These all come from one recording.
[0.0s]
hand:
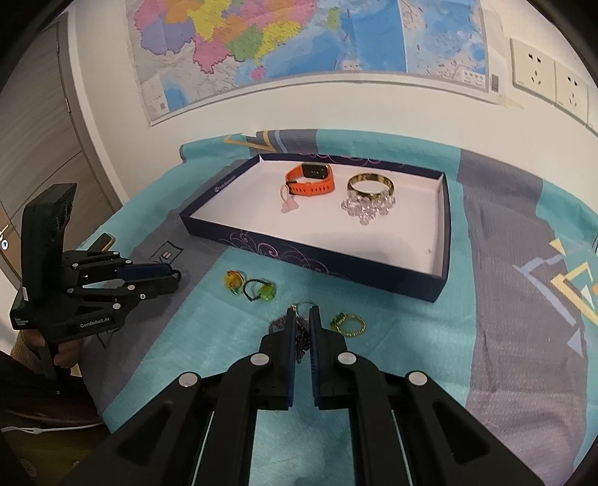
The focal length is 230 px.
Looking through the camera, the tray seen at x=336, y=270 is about 187 mm away.
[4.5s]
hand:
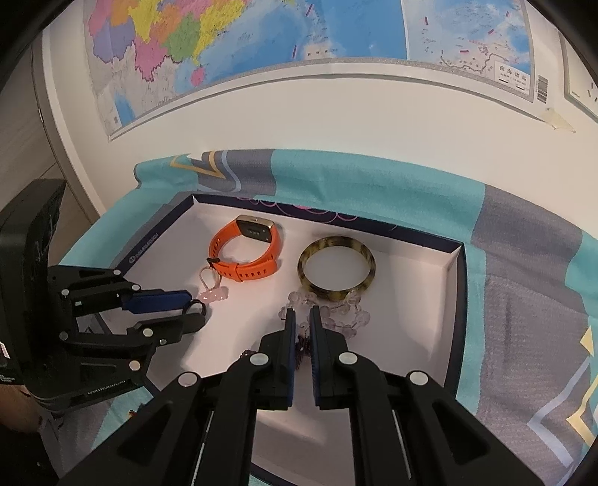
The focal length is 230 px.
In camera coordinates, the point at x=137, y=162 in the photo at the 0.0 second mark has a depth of 783 mm.
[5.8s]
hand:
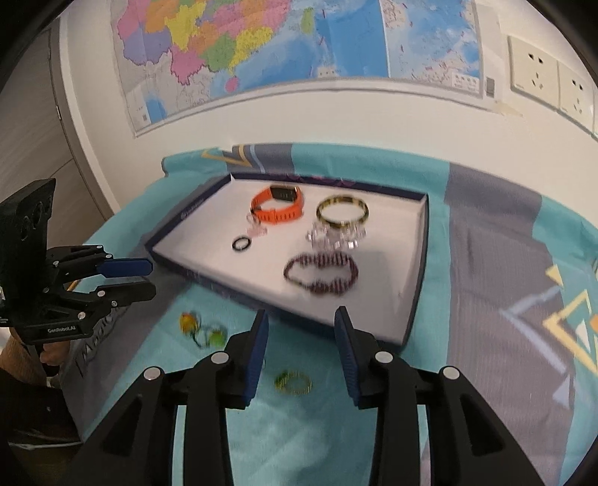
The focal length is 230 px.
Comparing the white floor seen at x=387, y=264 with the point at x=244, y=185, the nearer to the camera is the white floor seen at x=387, y=264.
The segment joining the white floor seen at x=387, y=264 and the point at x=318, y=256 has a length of 67 mm.
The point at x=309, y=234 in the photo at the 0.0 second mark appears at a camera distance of 238 mm.
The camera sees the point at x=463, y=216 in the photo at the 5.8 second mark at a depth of 226 mm.
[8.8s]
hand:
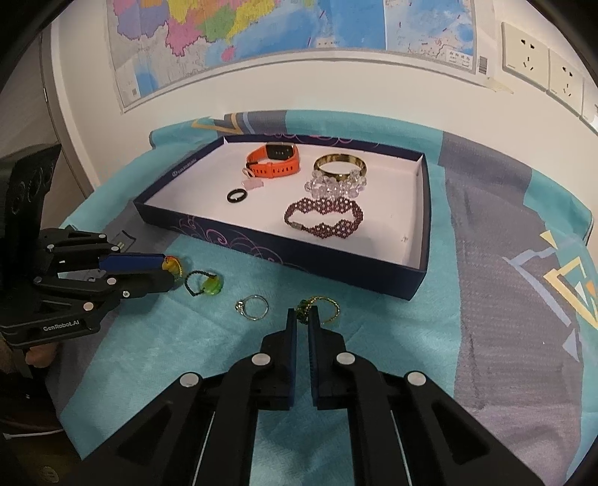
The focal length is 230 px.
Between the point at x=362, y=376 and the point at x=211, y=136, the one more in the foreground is the point at x=362, y=376.
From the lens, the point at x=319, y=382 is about 72 mm away.
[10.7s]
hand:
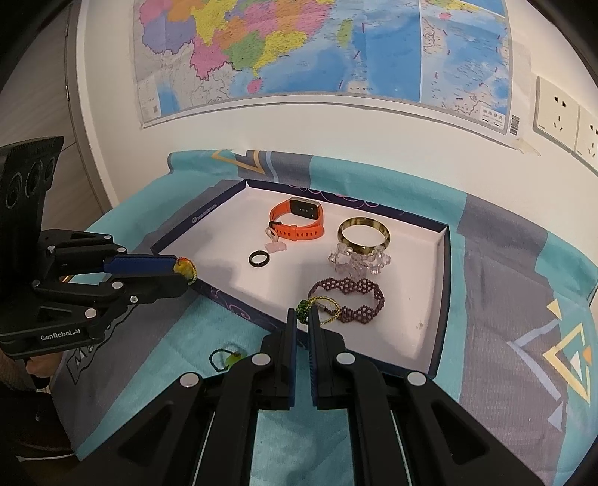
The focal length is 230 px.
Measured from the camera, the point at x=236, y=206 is 329 mm away.
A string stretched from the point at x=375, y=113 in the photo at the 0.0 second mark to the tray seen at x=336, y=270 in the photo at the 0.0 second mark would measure 297 mm.
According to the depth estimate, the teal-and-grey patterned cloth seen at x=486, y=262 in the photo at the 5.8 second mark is 181 mm from the camera.
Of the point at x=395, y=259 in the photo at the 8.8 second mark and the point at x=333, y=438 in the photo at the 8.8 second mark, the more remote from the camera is the point at x=395, y=259 in the photo at the 8.8 second mark.
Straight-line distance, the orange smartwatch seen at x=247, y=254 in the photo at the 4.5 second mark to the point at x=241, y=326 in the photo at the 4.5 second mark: 73 mm.
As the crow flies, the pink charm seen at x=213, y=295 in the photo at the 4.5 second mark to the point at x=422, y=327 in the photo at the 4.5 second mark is 164 mm.
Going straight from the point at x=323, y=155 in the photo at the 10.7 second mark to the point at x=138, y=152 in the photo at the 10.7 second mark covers 738 mm.
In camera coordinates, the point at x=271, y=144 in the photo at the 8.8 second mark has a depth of 274 mm.
